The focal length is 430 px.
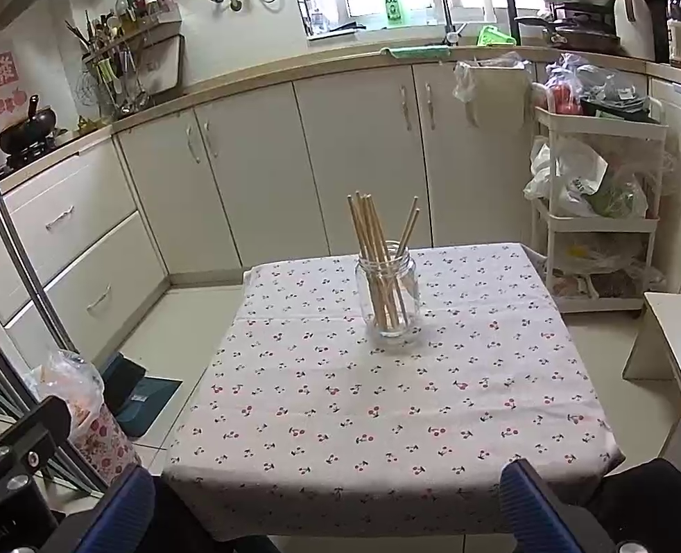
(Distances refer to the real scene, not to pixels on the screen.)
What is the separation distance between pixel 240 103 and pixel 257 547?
128.0cm

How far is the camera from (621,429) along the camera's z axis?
31.95 inches

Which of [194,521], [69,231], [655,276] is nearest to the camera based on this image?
[194,521]

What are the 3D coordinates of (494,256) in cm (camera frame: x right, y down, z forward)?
(27.6, -4.3, 73.5)

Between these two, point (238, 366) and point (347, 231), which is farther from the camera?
point (347, 231)

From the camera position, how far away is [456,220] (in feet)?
4.558

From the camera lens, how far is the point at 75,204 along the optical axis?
127.0 centimetres

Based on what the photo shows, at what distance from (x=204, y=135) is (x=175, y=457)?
4.054 feet

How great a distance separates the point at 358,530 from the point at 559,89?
106.8 cm

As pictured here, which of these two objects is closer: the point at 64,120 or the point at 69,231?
the point at 69,231

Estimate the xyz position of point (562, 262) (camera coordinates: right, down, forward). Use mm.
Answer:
(655, -64, 1146)

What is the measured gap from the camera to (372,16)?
1.613m

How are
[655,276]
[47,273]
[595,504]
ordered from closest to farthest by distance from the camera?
[595,504]
[655,276]
[47,273]

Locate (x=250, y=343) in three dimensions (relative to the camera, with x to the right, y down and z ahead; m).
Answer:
(-0.136, 0.099, 0.631)

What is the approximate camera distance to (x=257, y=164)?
4.705ft

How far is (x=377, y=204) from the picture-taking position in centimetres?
143.2

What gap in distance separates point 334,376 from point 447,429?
0.559ft

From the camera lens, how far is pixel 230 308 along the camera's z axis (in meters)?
1.579

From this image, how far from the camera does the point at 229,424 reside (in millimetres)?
484

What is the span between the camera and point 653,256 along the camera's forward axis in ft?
3.522

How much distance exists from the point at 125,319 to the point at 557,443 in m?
1.547

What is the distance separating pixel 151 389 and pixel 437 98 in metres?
1.221

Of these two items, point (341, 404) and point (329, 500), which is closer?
point (329, 500)
